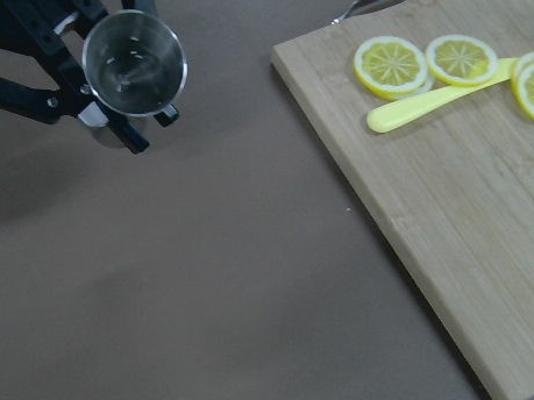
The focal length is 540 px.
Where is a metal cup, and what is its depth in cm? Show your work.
Location: (135, 64)
Edge pixels: (99, 98), (169, 28)
Size in the image = √((169 − 99)² + (98 − 28)²) = 99 px
Real size ≈ 4.7 cm
Depth = focal length × real size / size in the image = 540 × 4.7 / 99 = 25.6 cm
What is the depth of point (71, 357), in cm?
37.6
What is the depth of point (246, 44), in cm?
47.5
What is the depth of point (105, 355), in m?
0.377
